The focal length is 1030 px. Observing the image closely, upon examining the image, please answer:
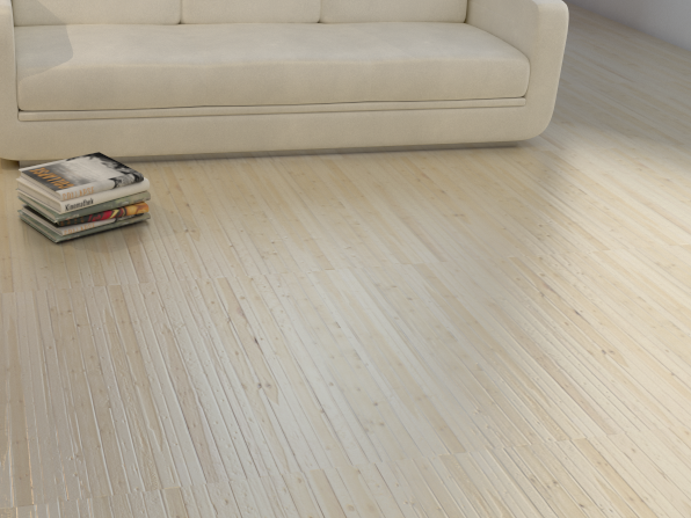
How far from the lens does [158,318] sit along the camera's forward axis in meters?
2.61

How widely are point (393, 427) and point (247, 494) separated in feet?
1.33

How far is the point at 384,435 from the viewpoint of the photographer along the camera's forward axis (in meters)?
2.23

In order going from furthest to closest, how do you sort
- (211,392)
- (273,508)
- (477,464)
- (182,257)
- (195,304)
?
(182,257)
(195,304)
(211,392)
(477,464)
(273,508)

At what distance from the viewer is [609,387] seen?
8.19 feet

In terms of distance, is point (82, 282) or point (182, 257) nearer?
point (82, 282)

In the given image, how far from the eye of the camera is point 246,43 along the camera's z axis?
3.74m

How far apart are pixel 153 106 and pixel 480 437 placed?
6.04 ft

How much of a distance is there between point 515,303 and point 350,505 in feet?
3.41

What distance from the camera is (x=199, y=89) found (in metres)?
3.56

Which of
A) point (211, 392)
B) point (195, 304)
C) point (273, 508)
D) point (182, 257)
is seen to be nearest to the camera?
point (273, 508)

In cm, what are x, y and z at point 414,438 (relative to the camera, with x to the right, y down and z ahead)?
(15, 39, 223)

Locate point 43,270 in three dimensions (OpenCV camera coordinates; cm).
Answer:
(-84, 3, 280)

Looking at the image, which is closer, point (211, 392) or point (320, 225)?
point (211, 392)

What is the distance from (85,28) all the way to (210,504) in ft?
7.78

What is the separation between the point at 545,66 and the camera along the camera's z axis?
397cm

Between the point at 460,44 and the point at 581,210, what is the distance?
0.86 m

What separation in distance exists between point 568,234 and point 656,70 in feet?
8.08

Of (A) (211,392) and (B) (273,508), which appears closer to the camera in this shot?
(B) (273,508)

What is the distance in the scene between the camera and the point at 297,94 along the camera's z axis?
368 cm

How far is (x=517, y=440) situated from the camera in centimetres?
226

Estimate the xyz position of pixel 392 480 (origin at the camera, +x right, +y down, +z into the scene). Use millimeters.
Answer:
(94, 448, 2087)

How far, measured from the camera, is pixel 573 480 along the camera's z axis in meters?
2.15
